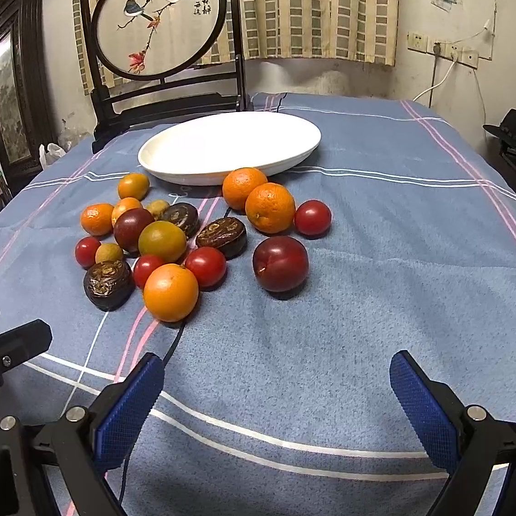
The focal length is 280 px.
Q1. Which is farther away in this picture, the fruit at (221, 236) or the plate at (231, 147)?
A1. plate

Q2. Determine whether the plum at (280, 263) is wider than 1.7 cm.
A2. yes

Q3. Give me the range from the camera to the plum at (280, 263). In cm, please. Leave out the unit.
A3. 18.1

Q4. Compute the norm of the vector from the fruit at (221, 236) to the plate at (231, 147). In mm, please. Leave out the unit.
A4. 235

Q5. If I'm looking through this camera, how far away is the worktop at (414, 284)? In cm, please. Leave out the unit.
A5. 19.7

